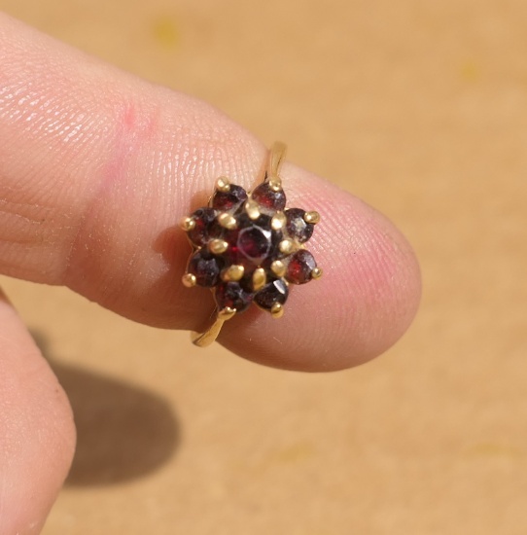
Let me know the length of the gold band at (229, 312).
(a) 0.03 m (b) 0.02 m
b

